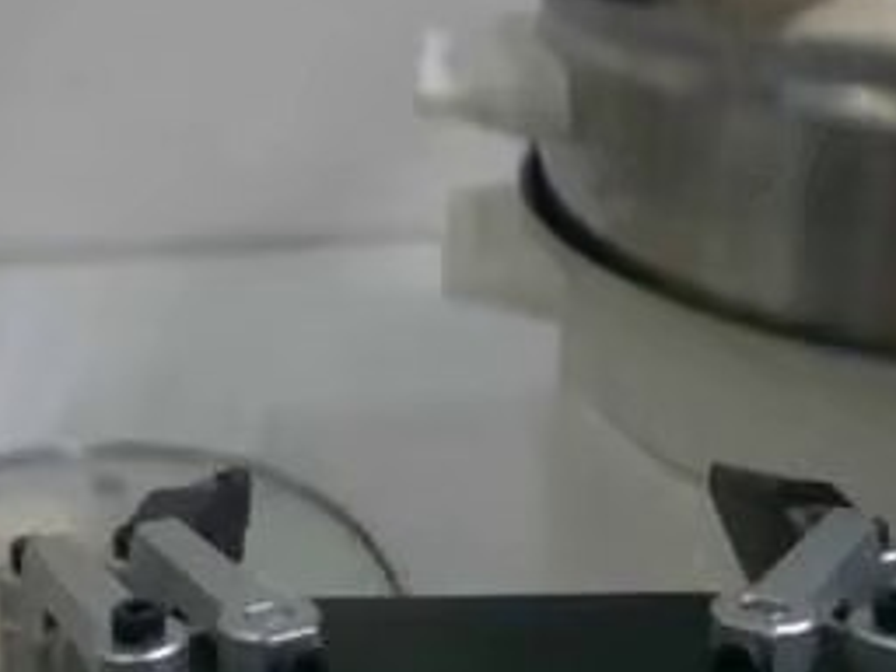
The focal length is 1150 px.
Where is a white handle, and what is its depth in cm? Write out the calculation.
Position in the image: (495, 82)
Opposite edges: (418, 77), (561, 77)
Span in pixels = 561 - 418 = 143 px
Real span: about 4.4 cm
Distance = focal length * real span / span in pixels = 1150 * 4.4 / 143 = 35.4 cm
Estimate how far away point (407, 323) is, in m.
0.624
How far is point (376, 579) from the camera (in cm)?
42.5
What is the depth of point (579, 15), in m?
0.312
